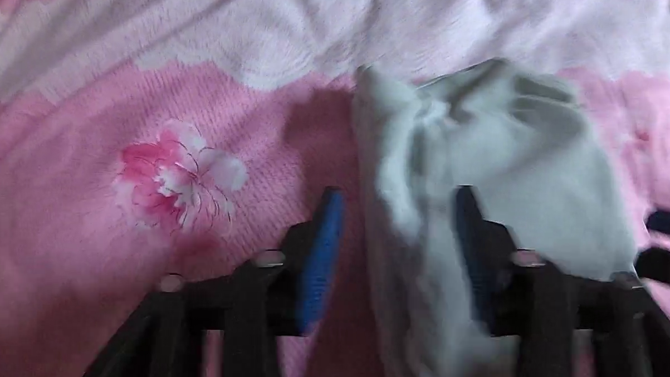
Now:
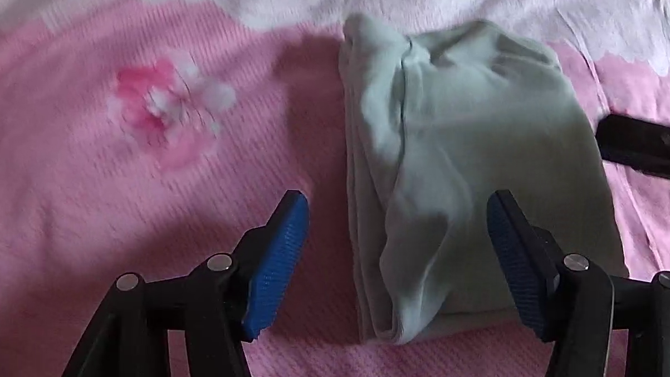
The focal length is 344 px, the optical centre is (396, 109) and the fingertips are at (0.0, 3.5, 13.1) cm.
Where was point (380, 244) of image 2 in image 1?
[404, 325]
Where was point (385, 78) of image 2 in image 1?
[401, 146]
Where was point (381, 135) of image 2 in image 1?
[400, 213]
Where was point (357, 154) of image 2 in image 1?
[377, 232]
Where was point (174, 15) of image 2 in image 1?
[173, 81]
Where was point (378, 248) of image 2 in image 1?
[403, 329]
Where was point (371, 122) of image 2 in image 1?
[389, 199]
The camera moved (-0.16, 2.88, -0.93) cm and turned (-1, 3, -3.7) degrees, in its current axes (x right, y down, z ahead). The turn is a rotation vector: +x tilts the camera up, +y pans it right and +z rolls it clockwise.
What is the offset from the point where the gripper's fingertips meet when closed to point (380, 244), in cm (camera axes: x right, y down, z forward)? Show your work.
In image 1: (404, 325)
Lens distortion: too large to triangulate
Depth: about 12.4 cm
Right of the camera: about -0.6 cm
Down from the camera: about 5.2 cm
Offset = (right, down, depth) - fingertips = (-0.6, 5.2, 12.4) - (0.0, 3.5, 13.1) = (-0.6, 1.7, -0.7) cm
Between the fingers? maybe
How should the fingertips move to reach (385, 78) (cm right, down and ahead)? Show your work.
In image 1: (401, 146)
Lens distortion: small
Without the rotation = (401, 146) rotated by (1, -3, 3.7) degrees = (381, 140)
Parallax in y = 140 - 78 = 62 px
Pixels from centre = 140 - 109 = 31 px
Depth = (focal length * move down - pixels from centre * move ahead) / parallax = (344 * 2.88 - 31 * (-0.93)) / 62 = (990.72 - (-28.83)) / 62 = 1019.55 / 62 = 16.4 cm
Right of the camera = (x - centre x) * depth / focal length = (385 - 396) * 16.4 / 344 = -0.5 cm
Down from the camera = (y - centre y) * depth / focal length = (78 - 109) * 16.4 / 344 = -1.5 cm
Offset = (right, down, depth) - fingertips = (-0.5, -1.5, 16.4) - (0.0, 3.5, 13.1) = (-0.5, -5.0, 3.3) cm
Between the fingers? no
